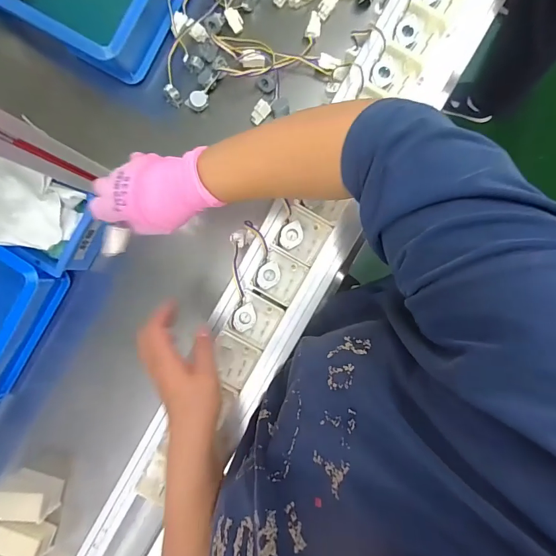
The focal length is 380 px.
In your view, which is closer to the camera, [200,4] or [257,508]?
[257,508]

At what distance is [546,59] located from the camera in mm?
897

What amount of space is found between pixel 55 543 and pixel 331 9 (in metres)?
0.902

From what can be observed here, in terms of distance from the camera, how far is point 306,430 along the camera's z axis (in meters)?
0.281

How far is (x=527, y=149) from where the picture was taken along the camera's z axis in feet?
4.296

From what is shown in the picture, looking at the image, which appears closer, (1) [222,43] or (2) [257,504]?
(2) [257,504]

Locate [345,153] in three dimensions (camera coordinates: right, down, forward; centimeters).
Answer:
(5.0, -9.2, 28.1)

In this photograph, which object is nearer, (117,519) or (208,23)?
(117,519)

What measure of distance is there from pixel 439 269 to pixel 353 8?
1.737ft

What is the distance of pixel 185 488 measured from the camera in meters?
0.354

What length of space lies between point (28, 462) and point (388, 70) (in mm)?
764

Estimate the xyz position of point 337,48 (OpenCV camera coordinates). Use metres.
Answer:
(0.088, -0.339, 0.560)

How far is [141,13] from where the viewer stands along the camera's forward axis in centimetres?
50.7

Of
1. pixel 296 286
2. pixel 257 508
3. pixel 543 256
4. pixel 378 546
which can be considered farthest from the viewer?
pixel 296 286

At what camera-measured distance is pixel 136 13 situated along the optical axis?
498mm

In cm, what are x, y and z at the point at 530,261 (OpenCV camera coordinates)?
(11.5, -0.7, 17.3)

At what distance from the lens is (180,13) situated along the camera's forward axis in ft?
1.853

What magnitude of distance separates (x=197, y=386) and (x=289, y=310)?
0.138 m

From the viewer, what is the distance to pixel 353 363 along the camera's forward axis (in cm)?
26.0

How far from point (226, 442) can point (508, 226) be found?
0.348 m

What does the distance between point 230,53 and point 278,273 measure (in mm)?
345

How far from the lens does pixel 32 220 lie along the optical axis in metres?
0.484

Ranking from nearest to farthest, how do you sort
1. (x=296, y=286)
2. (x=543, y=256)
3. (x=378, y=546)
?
(x=543, y=256)
(x=378, y=546)
(x=296, y=286)
